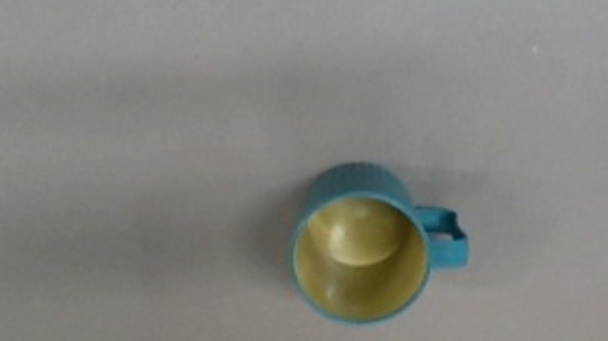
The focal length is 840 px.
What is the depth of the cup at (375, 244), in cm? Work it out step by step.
Physical span ≈ 8.8 cm
Opposite edges: (330, 315), (409, 193)
Span in the image = sqrt((409 - 330)^2 + (315 - 193)^2) = 145 px
Distance from the camera = focal length * physical span / span in the image = 840 * 8.8 / 145 = 51.0 cm
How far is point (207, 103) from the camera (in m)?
0.556
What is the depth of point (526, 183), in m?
0.582
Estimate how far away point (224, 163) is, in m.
0.567
